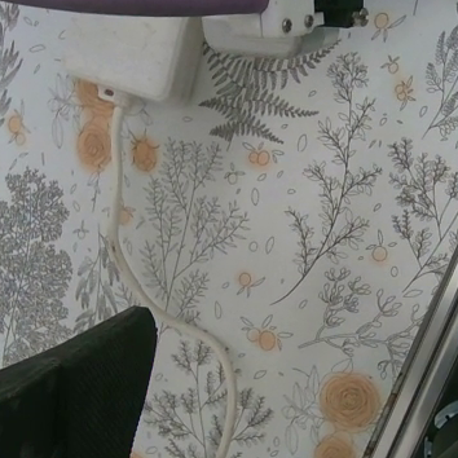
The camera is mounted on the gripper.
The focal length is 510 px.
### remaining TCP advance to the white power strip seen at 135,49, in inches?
8.0 inches

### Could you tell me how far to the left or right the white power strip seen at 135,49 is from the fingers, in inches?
left: 4.1 inches

